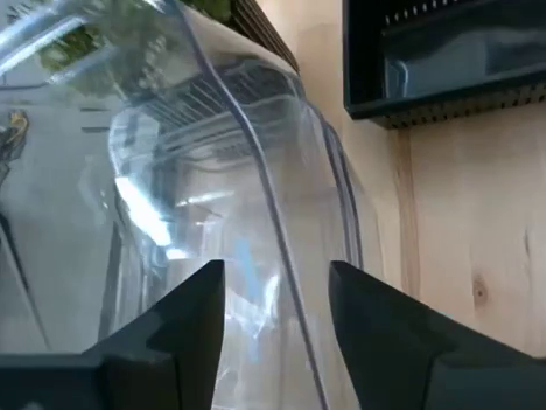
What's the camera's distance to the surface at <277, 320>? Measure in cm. Around 32.2 centimetres.
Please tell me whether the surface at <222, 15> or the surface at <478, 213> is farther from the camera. the surface at <478, 213>
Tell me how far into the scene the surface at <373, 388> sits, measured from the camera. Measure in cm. About 7.9 centimetres from the camera.
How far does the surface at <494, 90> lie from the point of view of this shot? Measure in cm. Around 24.8 centimetres.
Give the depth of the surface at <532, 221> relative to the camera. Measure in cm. Roughly 27.4 centimetres.
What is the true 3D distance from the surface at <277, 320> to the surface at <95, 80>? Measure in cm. About 23.5 centimetres apart.
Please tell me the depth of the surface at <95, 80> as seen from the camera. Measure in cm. 25.6 centimetres from the camera.
